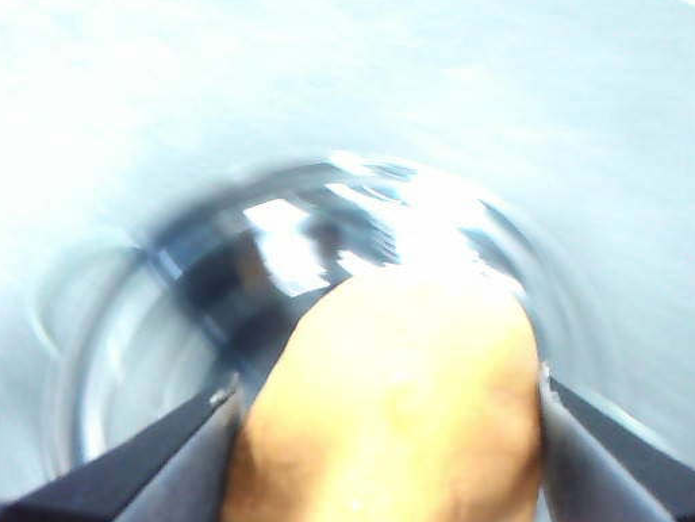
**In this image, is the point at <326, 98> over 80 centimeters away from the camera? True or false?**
false

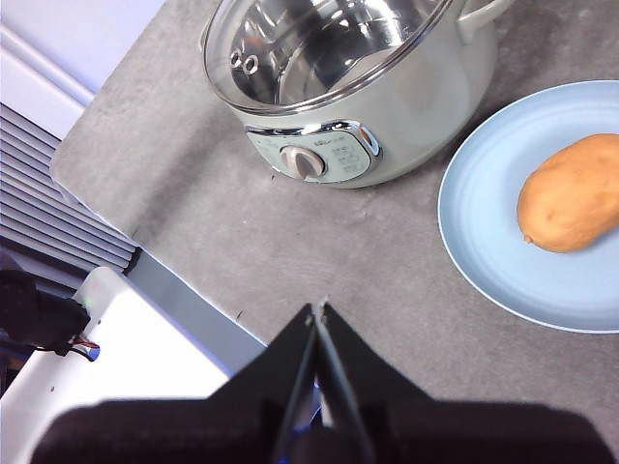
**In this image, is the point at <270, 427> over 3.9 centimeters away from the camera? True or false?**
true

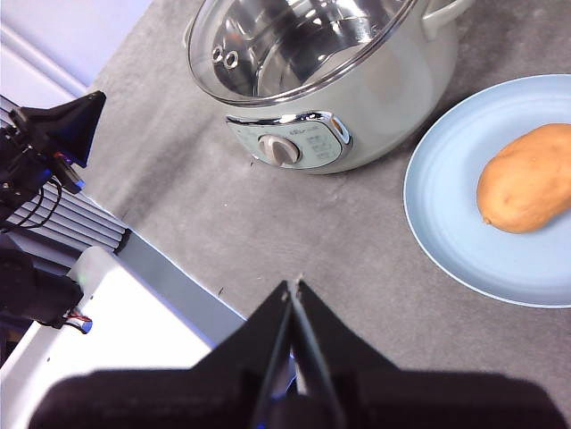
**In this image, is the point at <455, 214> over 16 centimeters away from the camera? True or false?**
true

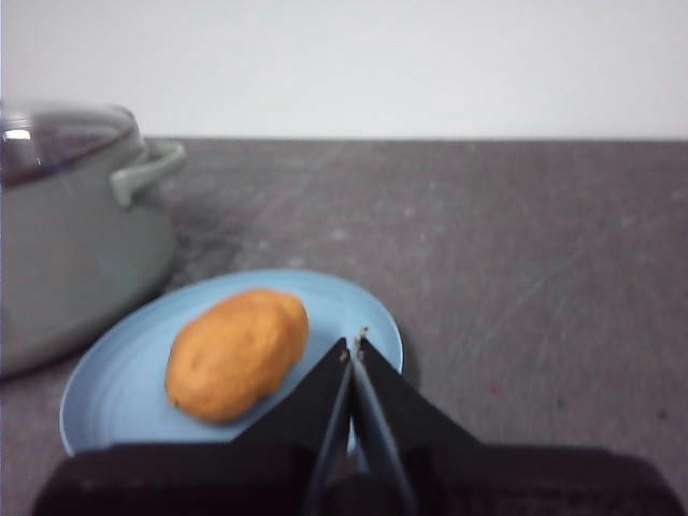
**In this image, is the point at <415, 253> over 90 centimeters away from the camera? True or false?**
false

